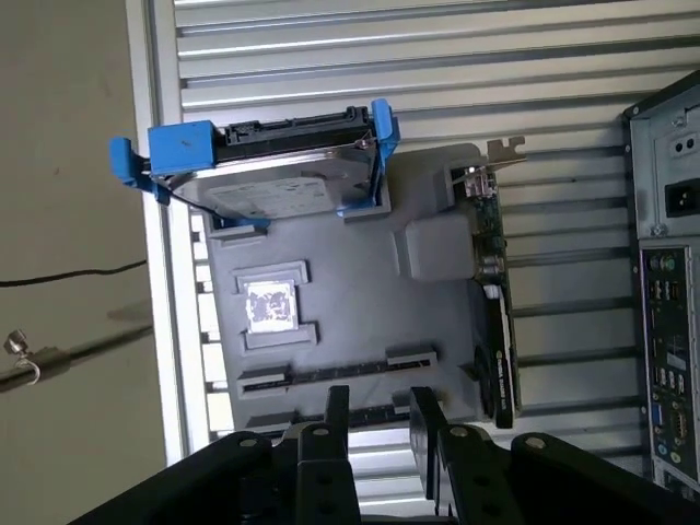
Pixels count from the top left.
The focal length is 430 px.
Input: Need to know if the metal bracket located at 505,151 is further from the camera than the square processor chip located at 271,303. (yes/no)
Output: no
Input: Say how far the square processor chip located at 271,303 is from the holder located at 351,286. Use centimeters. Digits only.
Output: 6.1
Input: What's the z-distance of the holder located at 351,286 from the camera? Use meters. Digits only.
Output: 0.329
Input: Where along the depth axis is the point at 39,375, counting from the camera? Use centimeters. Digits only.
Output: 43.1
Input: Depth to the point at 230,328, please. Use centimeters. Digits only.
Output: 33.0
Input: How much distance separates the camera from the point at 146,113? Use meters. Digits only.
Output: 0.334
